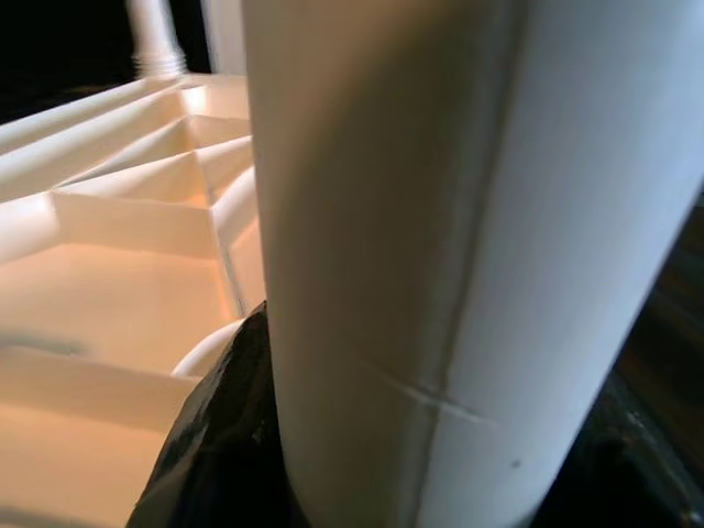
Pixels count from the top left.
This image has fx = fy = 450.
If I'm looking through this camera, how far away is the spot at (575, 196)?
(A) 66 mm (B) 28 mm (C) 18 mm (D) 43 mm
(D) 43 mm
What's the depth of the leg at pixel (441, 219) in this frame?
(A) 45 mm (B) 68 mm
(A) 45 mm
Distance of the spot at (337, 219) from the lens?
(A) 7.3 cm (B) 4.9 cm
(B) 4.9 cm
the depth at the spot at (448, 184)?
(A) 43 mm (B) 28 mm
(A) 43 mm
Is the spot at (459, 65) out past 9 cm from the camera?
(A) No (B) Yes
(A) No
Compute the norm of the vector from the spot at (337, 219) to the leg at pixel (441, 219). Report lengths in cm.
1.1 cm
